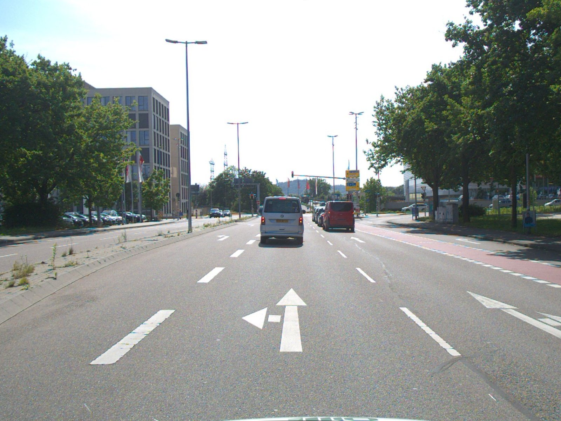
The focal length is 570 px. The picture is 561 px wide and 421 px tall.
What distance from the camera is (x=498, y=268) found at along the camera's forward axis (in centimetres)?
1464

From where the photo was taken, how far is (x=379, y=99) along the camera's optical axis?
5721cm

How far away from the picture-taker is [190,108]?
32718 millimetres

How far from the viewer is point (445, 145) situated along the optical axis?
40747mm

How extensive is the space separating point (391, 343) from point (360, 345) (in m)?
0.35

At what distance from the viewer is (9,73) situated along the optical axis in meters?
31.9

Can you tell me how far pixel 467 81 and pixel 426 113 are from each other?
16960 mm

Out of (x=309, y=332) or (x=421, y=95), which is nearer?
(x=309, y=332)

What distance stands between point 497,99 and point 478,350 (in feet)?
72.1

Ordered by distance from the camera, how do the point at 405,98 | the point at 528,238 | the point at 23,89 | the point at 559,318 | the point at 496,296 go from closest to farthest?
the point at 559,318 → the point at 496,296 → the point at 528,238 → the point at 23,89 → the point at 405,98

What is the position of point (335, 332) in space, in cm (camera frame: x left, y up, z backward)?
(-67, -143, -695)

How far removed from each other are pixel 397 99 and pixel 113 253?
1871 inches

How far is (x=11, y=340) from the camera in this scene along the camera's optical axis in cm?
650

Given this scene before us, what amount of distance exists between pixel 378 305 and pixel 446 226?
111 feet

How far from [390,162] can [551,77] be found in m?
33.9

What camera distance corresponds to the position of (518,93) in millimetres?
24270

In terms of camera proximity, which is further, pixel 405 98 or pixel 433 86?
pixel 405 98

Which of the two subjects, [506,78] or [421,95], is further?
[421,95]

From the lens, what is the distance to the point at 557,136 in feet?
88.8

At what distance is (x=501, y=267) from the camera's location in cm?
1490

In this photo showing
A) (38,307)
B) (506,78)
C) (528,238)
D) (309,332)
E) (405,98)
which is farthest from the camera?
(405,98)

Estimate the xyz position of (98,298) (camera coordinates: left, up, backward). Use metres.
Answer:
(3.01, -1.39, -9.52)

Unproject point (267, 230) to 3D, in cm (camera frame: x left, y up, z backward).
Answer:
(52, -78, -2343)
